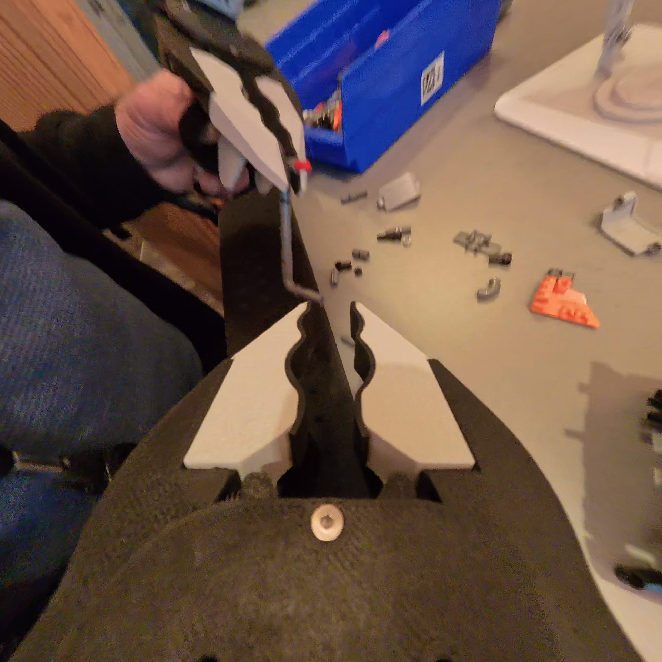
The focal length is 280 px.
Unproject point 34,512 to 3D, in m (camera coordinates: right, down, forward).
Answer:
(-0.157, 0.096, 0.147)

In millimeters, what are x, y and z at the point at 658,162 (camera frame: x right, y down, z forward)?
(256, -132, 217)

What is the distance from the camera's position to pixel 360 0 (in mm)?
402

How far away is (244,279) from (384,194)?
17.1 centimetres

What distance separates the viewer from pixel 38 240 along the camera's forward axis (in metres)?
0.189

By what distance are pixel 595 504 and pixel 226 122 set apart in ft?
0.959

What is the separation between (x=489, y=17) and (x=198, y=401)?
1.689 feet

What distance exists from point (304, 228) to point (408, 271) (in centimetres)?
14.1

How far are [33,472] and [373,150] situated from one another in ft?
1.304

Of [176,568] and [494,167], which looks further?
[494,167]

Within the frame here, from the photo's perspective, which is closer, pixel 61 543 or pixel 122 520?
pixel 122 520

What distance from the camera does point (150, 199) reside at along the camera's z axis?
28.1cm

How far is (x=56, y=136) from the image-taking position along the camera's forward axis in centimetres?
24.8

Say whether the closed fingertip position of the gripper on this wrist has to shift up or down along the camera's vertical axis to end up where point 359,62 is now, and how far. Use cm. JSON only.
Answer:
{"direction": "up", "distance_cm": 22.6}

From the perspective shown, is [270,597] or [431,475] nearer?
[270,597]

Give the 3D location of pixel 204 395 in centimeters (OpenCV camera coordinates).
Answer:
(-3.6, 1.9, 7.9)

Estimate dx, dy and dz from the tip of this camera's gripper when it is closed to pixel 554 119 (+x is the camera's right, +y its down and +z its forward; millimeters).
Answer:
(218, -192, 119)

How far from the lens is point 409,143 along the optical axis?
0.334 meters

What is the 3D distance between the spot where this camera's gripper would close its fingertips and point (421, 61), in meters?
0.324

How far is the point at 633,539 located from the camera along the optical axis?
5.39 inches

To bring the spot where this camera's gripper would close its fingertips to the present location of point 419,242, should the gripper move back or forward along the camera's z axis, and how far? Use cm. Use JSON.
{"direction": "forward", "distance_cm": 10.9}

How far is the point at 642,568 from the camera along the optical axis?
128 millimetres

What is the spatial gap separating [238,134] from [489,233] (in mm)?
210

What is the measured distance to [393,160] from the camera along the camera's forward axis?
32.9 cm

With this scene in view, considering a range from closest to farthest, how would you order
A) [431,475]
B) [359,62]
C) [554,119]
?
1. [431,475]
2. [359,62]
3. [554,119]

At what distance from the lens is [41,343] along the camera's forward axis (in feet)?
0.510

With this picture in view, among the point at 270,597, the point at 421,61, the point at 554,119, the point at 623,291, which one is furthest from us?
the point at 421,61
